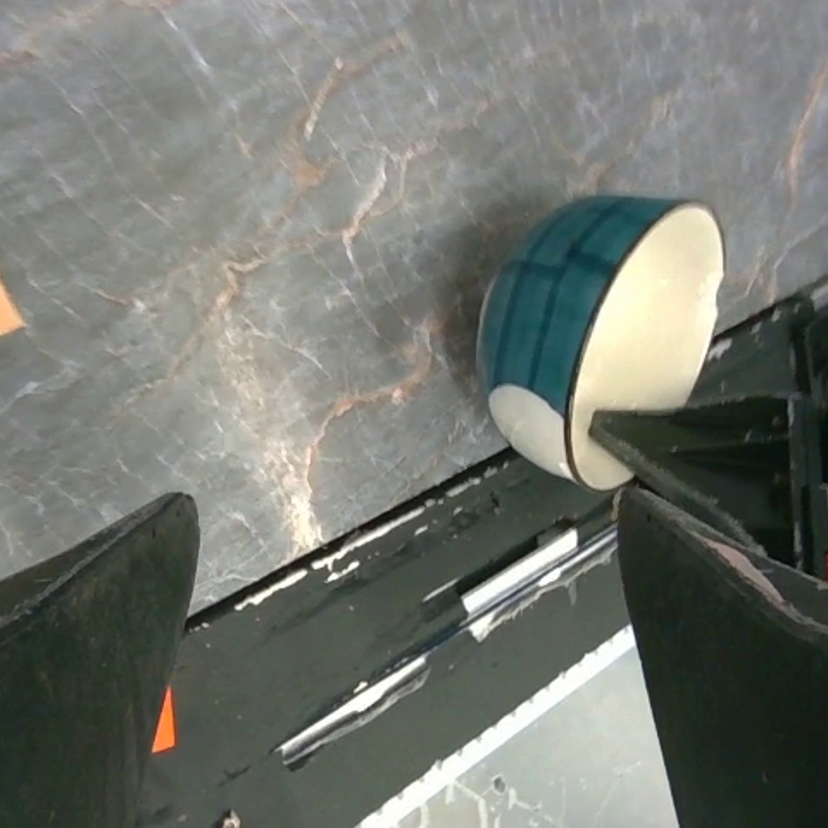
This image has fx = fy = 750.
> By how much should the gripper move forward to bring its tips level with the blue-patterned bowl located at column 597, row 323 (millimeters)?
The blue-patterned bowl located at column 597, row 323: 91 millimeters.
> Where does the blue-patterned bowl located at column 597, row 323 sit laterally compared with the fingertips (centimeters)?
6.1 centimeters right, more or less.
